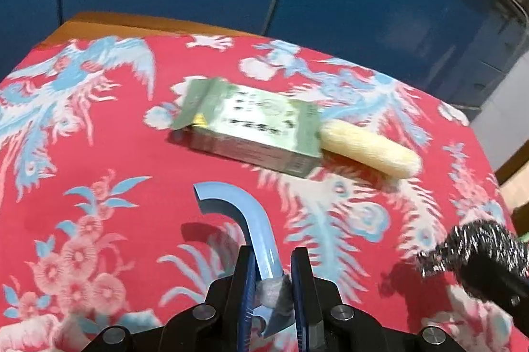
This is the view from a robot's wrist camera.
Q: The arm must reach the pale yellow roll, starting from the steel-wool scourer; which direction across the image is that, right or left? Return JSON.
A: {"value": "left"}
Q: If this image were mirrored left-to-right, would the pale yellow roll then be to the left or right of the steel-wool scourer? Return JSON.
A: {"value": "right"}
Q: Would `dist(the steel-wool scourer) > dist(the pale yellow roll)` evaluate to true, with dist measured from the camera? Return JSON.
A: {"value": "no"}
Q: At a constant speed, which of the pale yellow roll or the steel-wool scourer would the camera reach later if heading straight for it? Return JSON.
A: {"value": "the pale yellow roll"}
